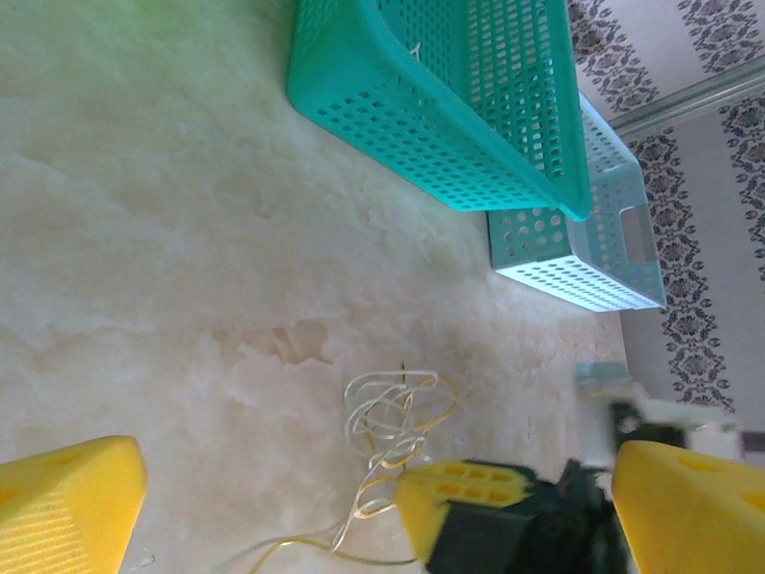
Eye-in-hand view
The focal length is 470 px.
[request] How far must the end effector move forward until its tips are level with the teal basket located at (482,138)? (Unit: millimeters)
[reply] 204
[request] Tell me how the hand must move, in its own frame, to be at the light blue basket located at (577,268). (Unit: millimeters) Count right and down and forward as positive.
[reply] 179, 94, 319
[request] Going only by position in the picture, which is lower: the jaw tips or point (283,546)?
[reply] Point (283,546).
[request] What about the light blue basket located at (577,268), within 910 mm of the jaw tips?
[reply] Yes.
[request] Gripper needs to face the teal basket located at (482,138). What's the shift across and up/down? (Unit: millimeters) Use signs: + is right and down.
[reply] 58, -34
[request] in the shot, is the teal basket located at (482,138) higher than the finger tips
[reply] Yes.
